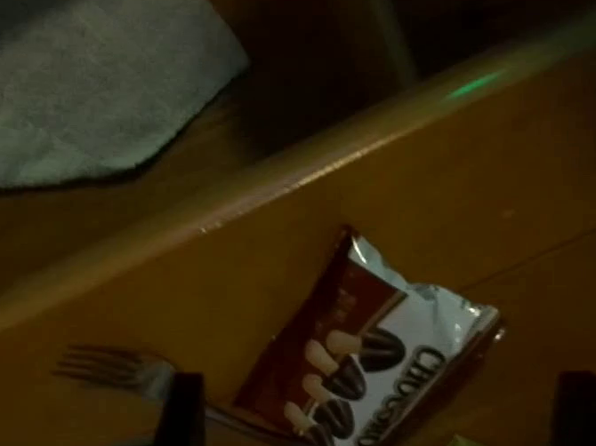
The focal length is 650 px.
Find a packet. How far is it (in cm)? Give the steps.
Location: (383, 334)
Edge pixels: (295, 315), (422, 399)
Apparent size = √((422 - 295)² + (399 - 315)²) = 152 px
True size ≈ 6.6 cm
Depth = focal length × true size / apparent size = 650 × 6.6 / 152 = 28.2 cm
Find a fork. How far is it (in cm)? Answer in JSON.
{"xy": [110, 367], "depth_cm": 29.8}
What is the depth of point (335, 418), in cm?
29.4
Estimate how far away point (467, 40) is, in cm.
51.5
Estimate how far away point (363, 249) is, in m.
0.278
